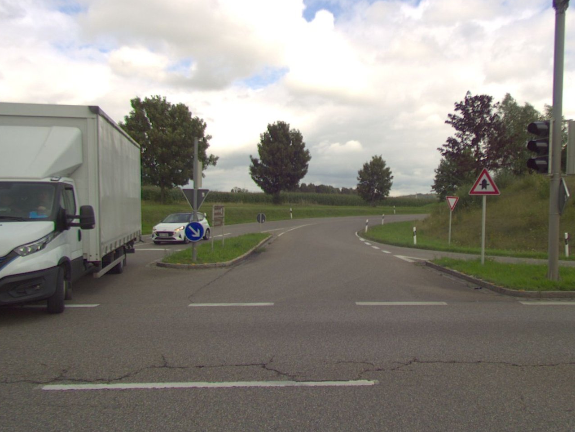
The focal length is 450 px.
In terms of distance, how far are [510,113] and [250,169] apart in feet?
106

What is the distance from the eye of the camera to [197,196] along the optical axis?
6410 cm

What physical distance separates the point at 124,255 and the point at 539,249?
19.6 meters

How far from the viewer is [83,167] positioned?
9105 millimetres

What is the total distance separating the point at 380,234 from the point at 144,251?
1964 cm

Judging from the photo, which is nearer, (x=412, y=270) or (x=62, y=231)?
(x=62, y=231)

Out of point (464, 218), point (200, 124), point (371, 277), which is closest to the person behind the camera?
point (371, 277)

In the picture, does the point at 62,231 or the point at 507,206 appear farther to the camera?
the point at 507,206

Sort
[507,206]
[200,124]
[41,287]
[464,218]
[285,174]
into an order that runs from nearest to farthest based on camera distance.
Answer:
[41,287], [507,206], [464,218], [200,124], [285,174]

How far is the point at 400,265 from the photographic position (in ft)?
46.2

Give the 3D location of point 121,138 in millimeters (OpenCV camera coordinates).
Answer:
(-4118, -1875, 11446)

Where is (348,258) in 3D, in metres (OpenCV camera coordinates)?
(2.28, 1.52, 16.58)

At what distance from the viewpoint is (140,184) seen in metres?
14.5

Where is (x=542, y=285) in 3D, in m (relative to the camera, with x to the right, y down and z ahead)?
(4.99, 1.32, 8.48)

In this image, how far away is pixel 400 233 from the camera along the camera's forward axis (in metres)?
35.9

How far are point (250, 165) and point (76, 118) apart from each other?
51.2 meters

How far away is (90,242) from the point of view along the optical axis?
9.21 metres

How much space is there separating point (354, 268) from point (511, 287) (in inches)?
210

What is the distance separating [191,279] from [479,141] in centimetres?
2867

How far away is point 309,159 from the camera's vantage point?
2352 inches

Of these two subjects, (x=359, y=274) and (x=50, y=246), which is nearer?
(x=50, y=246)

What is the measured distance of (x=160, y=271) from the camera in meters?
12.8

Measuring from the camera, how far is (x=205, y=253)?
15867 millimetres
